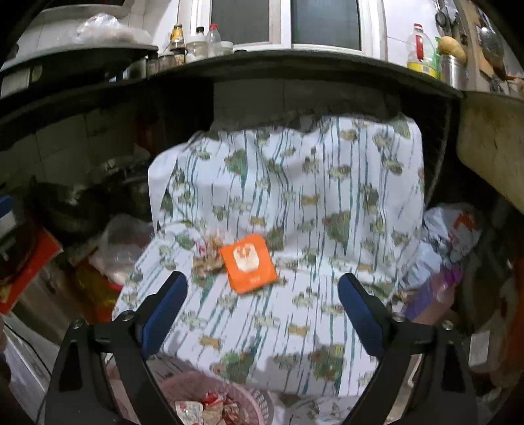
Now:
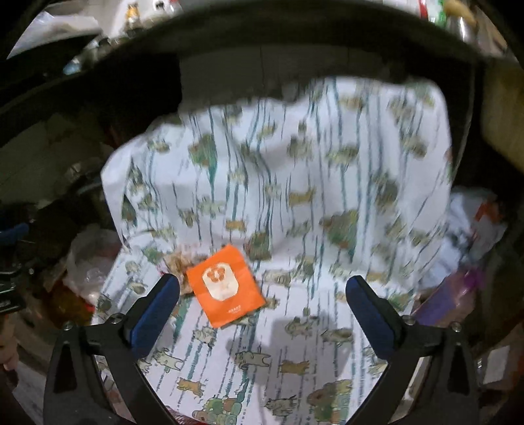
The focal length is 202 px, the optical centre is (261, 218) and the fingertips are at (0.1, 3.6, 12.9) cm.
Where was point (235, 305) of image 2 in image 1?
[255, 276]
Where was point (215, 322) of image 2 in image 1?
[238, 289]
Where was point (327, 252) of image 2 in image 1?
[327, 245]
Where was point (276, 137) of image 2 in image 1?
[294, 157]
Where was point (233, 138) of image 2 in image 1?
[262, 155]
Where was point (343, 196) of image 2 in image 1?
[339, 201]
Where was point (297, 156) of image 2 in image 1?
[309, 171]
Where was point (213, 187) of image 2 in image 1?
[243, 190]
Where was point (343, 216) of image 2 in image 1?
[339, 215]
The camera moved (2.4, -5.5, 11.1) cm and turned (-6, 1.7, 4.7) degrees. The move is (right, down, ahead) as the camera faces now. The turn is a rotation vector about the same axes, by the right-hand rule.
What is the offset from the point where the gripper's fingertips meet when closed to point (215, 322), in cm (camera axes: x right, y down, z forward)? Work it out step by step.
Same point in image 1: (238, 289)
Lens distortion: too large to triangulate
Depth: about 26.1 cm
Right of the camera: about -6.7 cm
Down from the camera: about 15.3 cm
From the fingertips = (right, down, depth) - fingertips = (-6.7, 15.3, 26.1) - (0.1, 3.6, 12.9) = (-6.8, 11.7, 13.2) cm
Between the fingers? no
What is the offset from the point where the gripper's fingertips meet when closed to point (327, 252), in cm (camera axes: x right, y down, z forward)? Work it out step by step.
Same point in image 1: (327, 245)
Lens distortion: small
Corrected for the turn = (327, 245) rotated by (6, -1.7, -4.7) degrees = (321, 218)
Shift in y = 218 - 252 = -34 px
Pixels from centre = 218 - 218 = 0 px
Depth = (focal length * move down - pixels from centre * move ahead) / shift = (202 * (-5.5) - 0 * 11.1) / (-34) = (-1111 - 0) / (-34) = -1111 / (-34) = 32.7 cm
Right of the camera: about 11.3 cm
Down from the camera: about 5.9 cm
From the fingertips = (right, down, depth) - fingertips = (11.3, 5.9, 32.7) - (0.1, 3.6, 12.9) = (11.2, 2.3, 19.8) cm
Between the fingers? no
